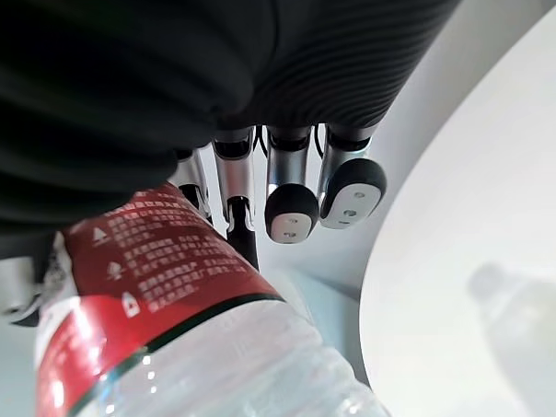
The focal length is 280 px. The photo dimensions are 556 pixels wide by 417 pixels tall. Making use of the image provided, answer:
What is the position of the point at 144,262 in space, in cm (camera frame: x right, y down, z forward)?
(-3.5, 1.4, 7.0)

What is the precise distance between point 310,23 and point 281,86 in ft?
0.058

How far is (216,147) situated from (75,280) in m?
0.070

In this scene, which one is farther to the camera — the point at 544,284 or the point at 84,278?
the point at 544,284

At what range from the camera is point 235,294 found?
6.8 centimetres

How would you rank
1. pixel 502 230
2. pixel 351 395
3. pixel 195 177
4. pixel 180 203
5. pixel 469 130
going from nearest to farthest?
1. pixel 351 395
2. pixel 180 203
3. pixel 195 177
4. pixel 502 230
5. pixel 469 130

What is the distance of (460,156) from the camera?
0.335m

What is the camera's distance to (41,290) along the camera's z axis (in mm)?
70

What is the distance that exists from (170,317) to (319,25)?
0.066m

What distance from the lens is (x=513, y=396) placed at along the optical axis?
0.524 ft

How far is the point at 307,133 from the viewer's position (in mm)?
118

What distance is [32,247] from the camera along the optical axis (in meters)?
0.062

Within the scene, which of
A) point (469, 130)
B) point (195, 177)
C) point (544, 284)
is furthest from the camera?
point (469, 130)

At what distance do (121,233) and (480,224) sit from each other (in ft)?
0.954

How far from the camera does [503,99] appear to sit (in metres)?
0.308

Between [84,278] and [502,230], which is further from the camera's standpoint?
[502,230]

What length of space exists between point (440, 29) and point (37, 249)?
110 millimetres

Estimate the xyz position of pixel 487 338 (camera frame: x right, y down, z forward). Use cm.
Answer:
(14.5, 9.0, 19.2)

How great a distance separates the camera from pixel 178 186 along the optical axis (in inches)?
4.51

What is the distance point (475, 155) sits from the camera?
31.1cm

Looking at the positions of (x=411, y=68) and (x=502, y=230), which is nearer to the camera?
(x=411, y=68)

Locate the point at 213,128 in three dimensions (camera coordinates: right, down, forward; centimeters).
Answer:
(-1.5, -1.8, 6.2)

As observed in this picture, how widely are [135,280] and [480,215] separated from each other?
296 millimetres
